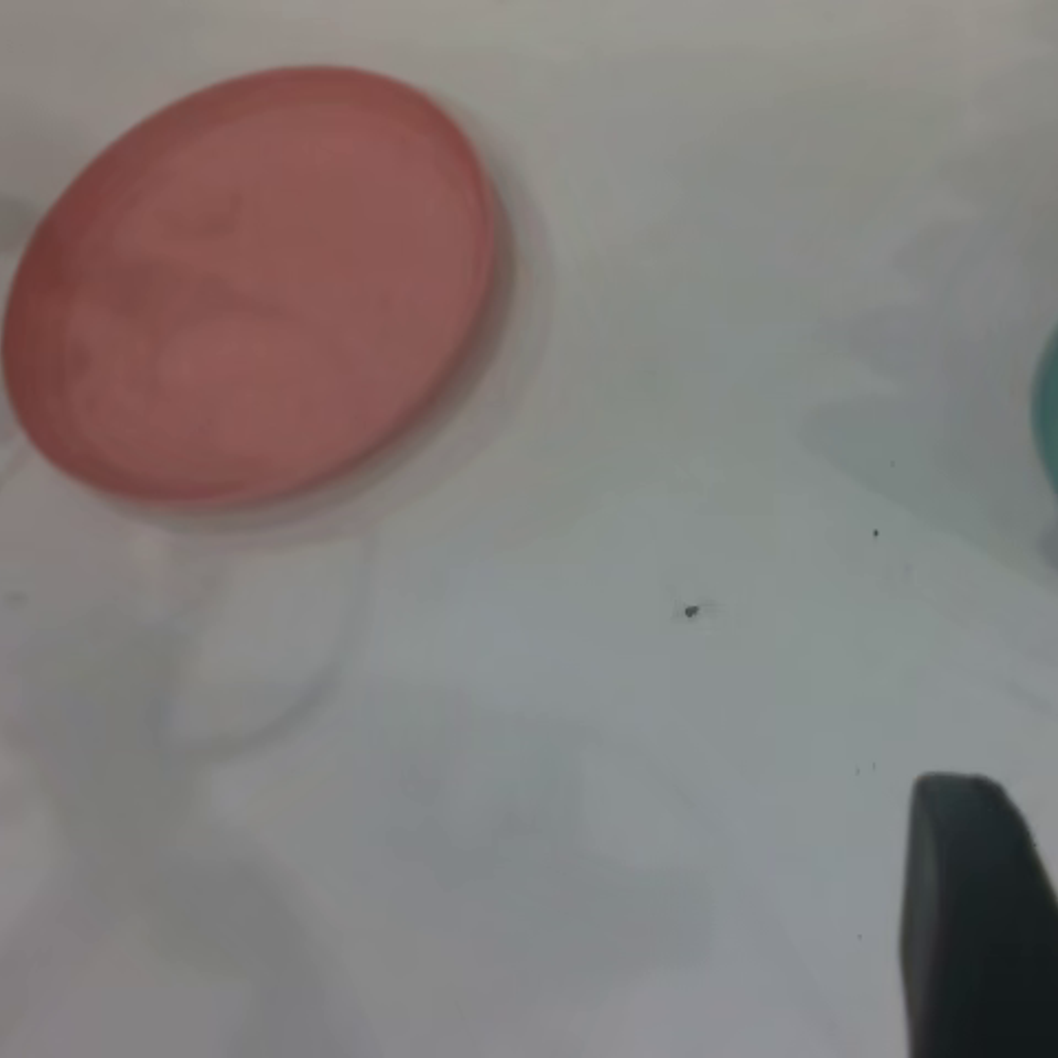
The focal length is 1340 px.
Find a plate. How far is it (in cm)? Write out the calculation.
Position in the image: (250, 274)
Edges: (35, 446), (465, 139)
Apparent span = sqrt((465 - 35)^2 + (446 - 139)^2) = 528 px
Actual span ≈ 19.7 cm
Depth = focal length * actual span / apparent span = 1340 * 19.7 / 528 = 50.0 cm
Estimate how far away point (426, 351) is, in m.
0.490
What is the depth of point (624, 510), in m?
0.454
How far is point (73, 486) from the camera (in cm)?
50.9
